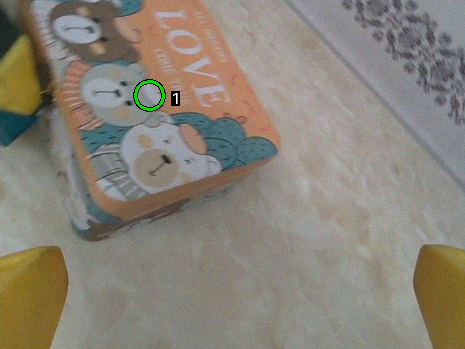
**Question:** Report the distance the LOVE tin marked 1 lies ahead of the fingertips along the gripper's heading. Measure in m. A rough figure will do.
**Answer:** 0.15 meters

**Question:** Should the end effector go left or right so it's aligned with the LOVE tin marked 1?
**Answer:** Left

